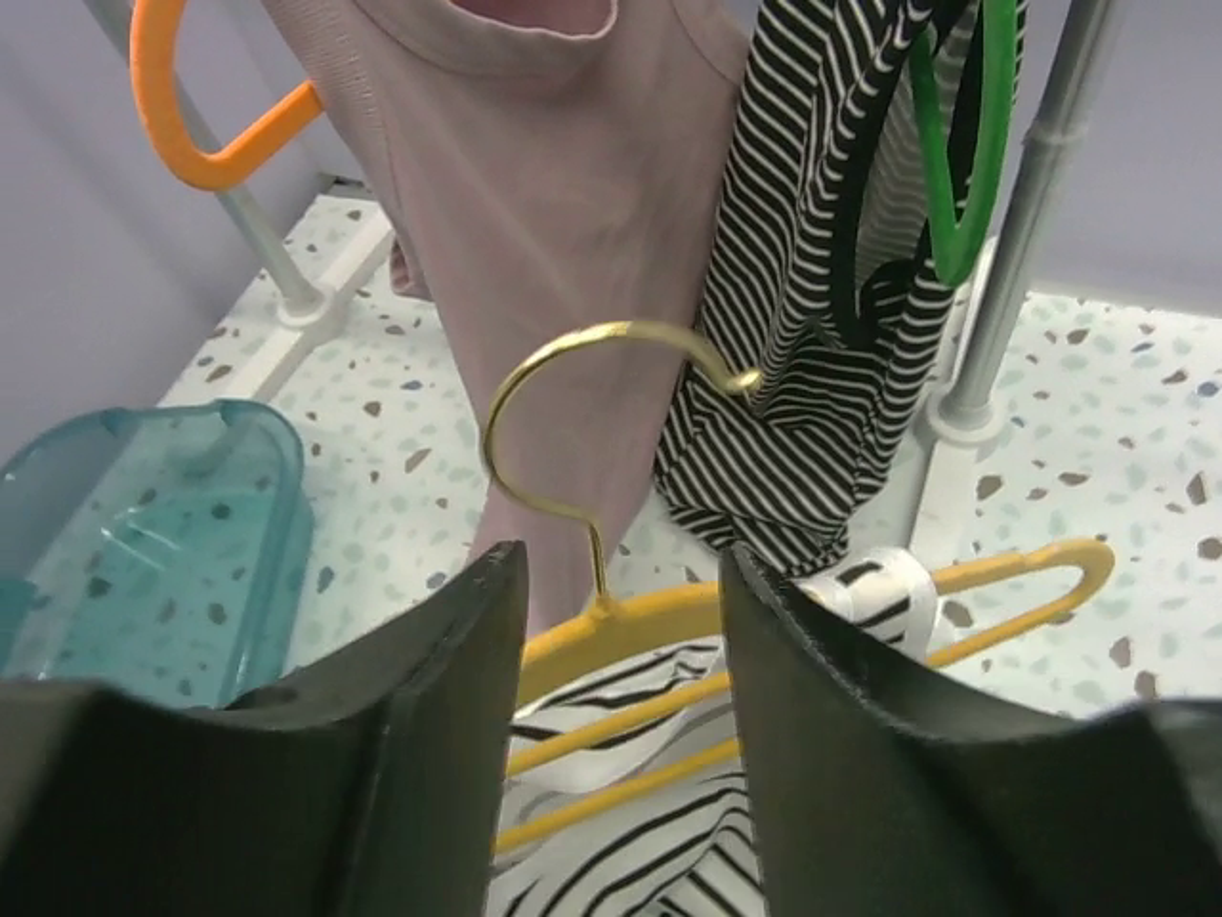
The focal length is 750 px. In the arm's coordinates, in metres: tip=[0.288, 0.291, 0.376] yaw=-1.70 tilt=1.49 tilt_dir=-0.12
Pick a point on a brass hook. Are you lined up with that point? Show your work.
Brass hook: pixel (732, 383)
Going straight down, the gripper lands at: (672, 707)
Offset right in the image ≈ 0.032 m
Offset up in the image ≈ 0.230 m
Image right, in the arm's axes = (cos(yaw), sin(yaw)) = (cos(-1.70), sin(-1.70)) = (-0.129, -0.992)
Image up, in the arm's axes = (-sin(yaw), cos(yaw)) = (0.992, -0.129)
Move = offset right * image right + offset up * image up = 0.032 * (-0.129, -0.992) + 0.230 * (0.992, -0.129) = (0.224, -0.061) m
New position = tip + move = (0.288, 0.291) + (0.224, -0.061) = (0.512, 0.230) m
Distance to move = sqrt(0.224^2 + (-0.061)^2) = 0.232 m
Lined up (within 0.02 m)? 0.232 >= 0.02, so no
